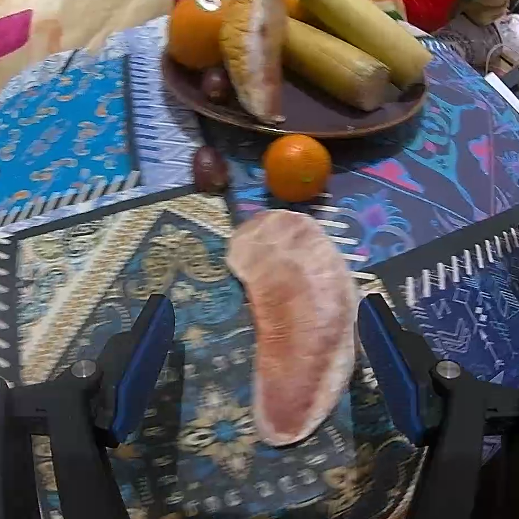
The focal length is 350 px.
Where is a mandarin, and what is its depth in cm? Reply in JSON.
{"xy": [298, 166], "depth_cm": 15.9}
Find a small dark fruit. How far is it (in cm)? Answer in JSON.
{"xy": [217, 83], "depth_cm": 19.8}
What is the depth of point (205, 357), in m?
0.13
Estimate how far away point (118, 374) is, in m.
0.07
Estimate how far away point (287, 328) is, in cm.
13.3
